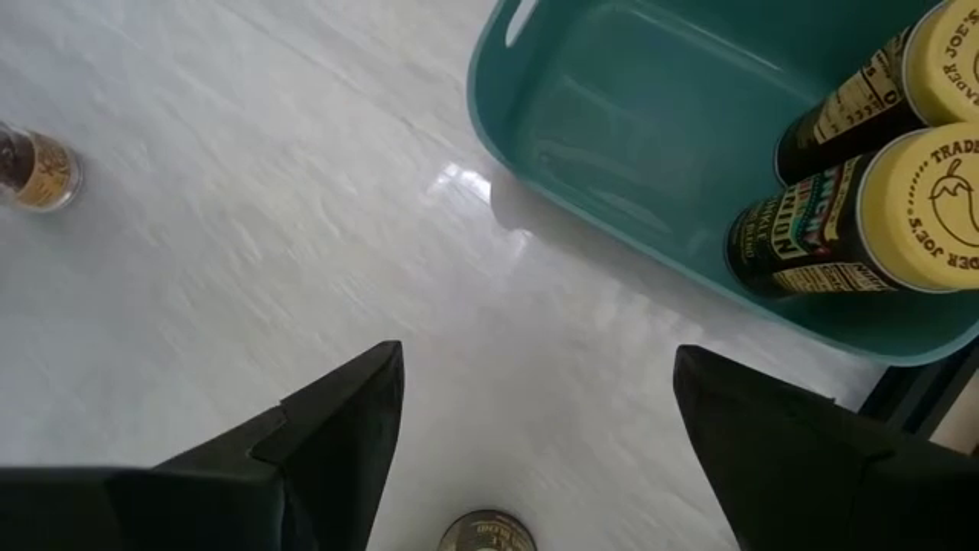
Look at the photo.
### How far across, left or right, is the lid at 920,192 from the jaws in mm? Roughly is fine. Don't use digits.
Right one hundred eleven millimetres.

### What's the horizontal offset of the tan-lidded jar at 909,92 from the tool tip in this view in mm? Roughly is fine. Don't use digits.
Right one hundred twenty-five millimetres.

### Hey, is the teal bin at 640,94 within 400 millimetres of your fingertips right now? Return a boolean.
True

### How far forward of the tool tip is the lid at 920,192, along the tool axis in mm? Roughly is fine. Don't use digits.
Forty-five millimetres.

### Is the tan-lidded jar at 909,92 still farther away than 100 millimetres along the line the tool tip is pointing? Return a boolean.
False

